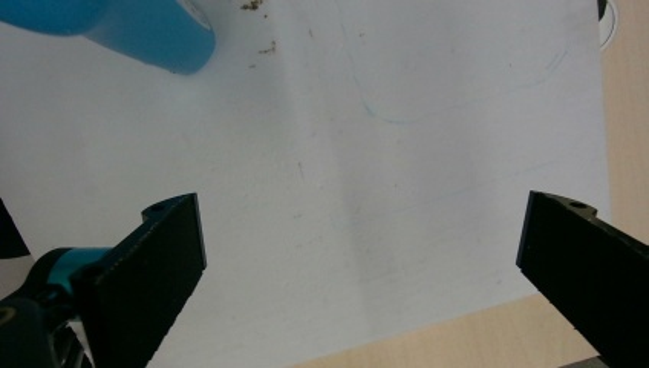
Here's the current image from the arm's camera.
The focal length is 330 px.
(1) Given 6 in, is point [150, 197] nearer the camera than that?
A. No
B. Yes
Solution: A.
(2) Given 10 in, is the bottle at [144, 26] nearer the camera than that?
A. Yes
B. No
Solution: A.
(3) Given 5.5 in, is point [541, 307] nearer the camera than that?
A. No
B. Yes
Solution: A.
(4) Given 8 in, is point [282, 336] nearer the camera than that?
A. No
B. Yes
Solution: A.
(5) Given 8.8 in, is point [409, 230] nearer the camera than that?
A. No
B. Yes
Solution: A.
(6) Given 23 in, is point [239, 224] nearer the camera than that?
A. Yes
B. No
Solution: A.
